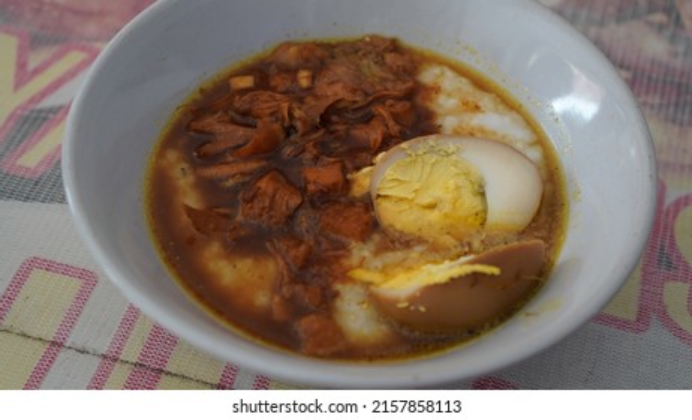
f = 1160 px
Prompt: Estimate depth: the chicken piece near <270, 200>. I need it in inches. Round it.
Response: 15 inches.

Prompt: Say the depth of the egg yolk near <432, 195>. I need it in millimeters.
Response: 383 millimeters.

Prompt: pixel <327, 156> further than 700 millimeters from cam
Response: No.

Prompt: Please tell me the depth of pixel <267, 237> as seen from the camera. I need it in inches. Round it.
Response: 15 inches.

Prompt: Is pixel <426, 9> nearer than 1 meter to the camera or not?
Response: Yes.

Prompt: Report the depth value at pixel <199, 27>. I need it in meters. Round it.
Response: 0.42 meters.

